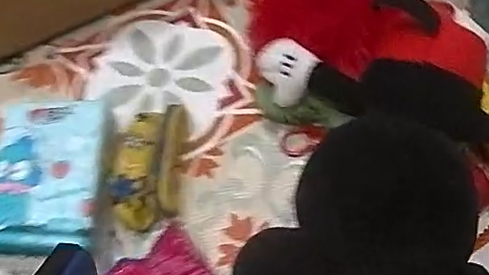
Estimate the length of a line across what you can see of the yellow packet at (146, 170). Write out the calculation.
True size ≈ 5.1 cm
Edge pixels: (137, 234), (155, 111)
Apparent size = √((155 - 137)² + (234 - 111)²) = 124 px
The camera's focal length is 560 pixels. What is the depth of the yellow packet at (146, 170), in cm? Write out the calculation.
Depth = focal length × true size / apparent size = 560 × 5.1 / 124 = 23.0 cm
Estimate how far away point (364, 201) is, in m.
0.175
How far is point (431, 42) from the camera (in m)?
0.192
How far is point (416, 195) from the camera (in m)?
0.177
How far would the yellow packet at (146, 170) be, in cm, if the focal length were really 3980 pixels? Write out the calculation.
Depth = focal length × true size / apparent size = 3980 × 5.1 / 124 = 163.7 cm
